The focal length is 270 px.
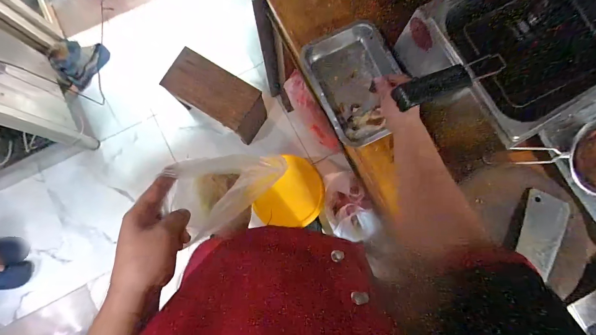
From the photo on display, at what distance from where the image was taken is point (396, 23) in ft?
2.06

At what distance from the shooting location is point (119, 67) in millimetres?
1474

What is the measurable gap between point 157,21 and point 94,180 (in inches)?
38.76

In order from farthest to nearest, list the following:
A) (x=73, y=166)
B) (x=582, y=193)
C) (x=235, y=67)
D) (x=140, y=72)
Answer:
(x=235, y=67)
(x=140, y=72)
(x=73, y=166)
(x=582, y=193)

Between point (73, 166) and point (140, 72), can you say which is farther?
point (140, 72)

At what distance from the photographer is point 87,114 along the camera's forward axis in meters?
1.34

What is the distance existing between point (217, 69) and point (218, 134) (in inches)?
12.52

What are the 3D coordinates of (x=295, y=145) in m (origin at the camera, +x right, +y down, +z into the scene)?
(-0.015, -0.114, 1.400)

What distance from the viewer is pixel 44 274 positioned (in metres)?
1.27

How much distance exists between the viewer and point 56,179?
51.86 inches

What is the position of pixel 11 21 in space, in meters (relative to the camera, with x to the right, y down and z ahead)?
(-1.253, -0.640, 1.181)

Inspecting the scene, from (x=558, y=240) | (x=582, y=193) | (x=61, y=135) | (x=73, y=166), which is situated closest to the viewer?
(x=558, y=240)

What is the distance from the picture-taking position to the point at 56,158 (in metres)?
1.31

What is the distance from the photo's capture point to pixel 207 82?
3.802ft

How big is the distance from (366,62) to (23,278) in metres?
1.70

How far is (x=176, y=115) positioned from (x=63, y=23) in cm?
102.2

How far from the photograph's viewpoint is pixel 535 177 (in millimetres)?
603

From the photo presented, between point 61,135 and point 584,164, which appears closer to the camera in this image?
point 584,164

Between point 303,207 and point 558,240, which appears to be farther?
point 303,207

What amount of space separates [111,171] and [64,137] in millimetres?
252

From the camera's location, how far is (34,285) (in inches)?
49.31

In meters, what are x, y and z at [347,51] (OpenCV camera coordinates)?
(0.113, -0.267, 0.620)

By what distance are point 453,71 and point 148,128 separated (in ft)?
4.51
